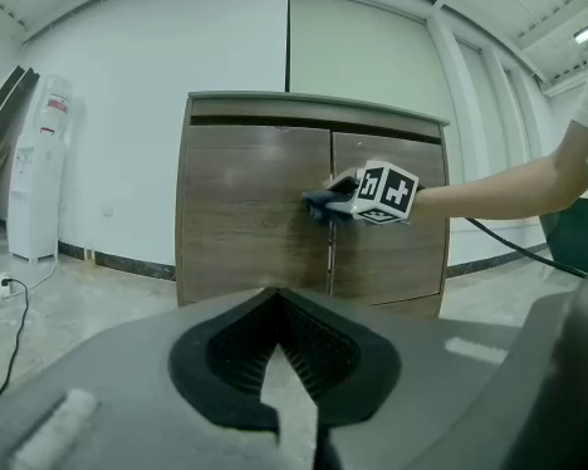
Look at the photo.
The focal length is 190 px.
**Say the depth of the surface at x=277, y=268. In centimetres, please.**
44.9

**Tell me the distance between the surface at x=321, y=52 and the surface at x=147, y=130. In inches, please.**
52.3

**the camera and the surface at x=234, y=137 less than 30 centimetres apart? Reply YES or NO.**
NO.

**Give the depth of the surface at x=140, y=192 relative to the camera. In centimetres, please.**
83.6

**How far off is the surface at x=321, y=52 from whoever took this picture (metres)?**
0.990

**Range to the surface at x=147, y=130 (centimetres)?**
78.0

